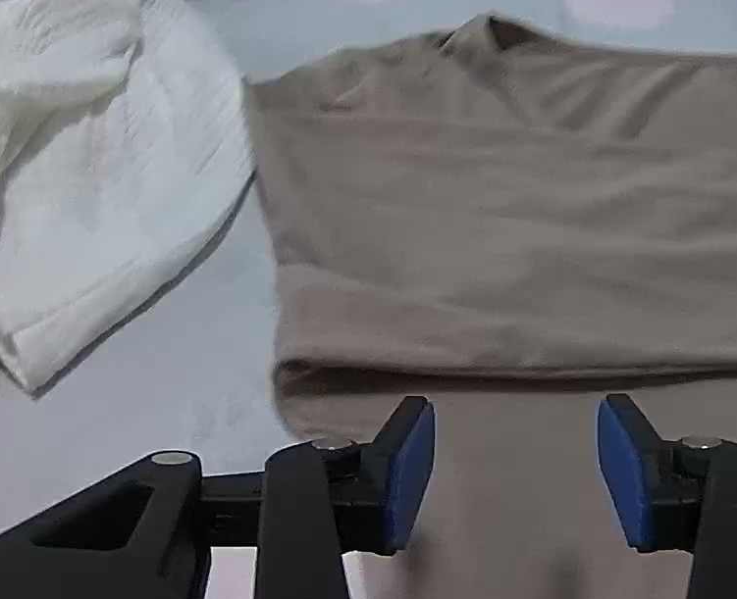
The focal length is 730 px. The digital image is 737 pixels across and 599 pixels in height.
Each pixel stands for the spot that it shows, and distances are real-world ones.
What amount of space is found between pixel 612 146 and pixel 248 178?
0.504ft

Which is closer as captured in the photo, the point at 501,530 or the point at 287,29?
the point at 501,530

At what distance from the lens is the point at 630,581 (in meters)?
0.198

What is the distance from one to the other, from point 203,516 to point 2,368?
19.5 cm

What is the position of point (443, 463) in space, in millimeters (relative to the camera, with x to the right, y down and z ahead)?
(22, 51, 225)

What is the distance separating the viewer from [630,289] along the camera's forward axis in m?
0.253

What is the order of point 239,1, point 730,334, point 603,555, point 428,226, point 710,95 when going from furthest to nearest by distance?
point 239,1 → point 710,95 → point 428,226 → point 730,334 → point 603,555

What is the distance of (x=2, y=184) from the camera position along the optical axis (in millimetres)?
272

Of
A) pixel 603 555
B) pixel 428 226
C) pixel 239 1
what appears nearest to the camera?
pixel 603 555

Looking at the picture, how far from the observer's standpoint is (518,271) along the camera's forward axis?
0.847 feet

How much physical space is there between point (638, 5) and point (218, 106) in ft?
0.785

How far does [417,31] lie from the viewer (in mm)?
355

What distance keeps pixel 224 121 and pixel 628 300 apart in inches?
7.31

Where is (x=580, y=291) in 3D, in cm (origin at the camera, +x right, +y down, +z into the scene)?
(7.5, -0.2, 25.3)

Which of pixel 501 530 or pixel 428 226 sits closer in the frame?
pixel 501 530

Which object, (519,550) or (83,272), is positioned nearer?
(519,550)

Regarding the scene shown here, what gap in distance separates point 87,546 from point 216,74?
279 mm

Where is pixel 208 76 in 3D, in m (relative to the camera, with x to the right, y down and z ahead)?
(-0.078, -0.101, 0.326)

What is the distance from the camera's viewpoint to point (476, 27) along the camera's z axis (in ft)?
1.051

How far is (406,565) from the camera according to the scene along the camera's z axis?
20.9 cm

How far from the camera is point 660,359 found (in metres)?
0.232

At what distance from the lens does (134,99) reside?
0.317m

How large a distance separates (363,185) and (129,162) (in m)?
0.102
